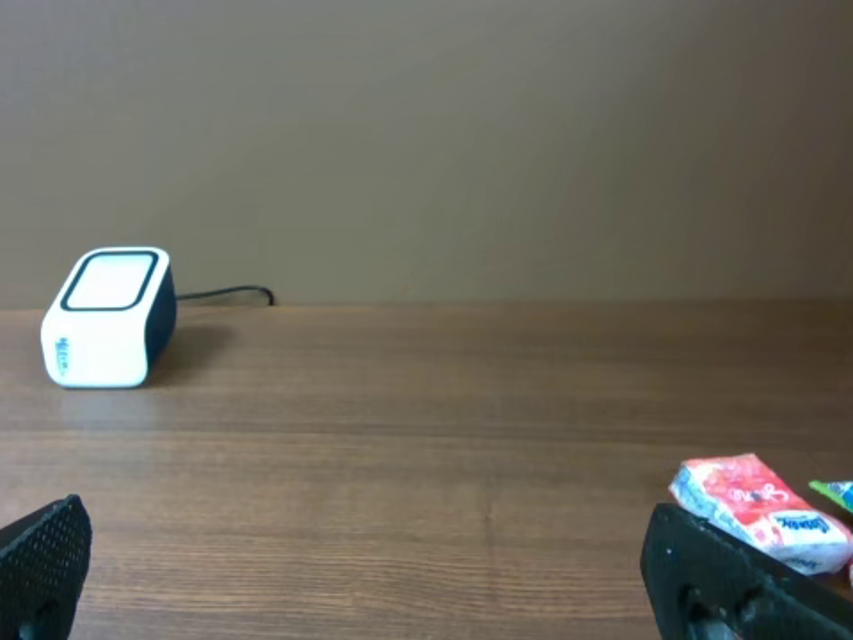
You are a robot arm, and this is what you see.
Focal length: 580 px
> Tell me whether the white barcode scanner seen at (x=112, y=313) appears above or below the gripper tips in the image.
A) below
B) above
B) above
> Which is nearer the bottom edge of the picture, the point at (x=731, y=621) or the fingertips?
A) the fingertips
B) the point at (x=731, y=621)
B) the point at (x=731, y=621)
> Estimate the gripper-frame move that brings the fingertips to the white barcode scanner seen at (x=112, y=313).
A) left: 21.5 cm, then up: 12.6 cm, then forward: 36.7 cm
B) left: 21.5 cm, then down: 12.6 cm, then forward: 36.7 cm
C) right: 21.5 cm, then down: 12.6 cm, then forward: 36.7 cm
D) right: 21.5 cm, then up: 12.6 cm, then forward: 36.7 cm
B) left: 21.5 cm, then down: 12.6 cm, then forward: 36.7 cm
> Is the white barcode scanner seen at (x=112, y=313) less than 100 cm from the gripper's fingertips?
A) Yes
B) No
A) Yes
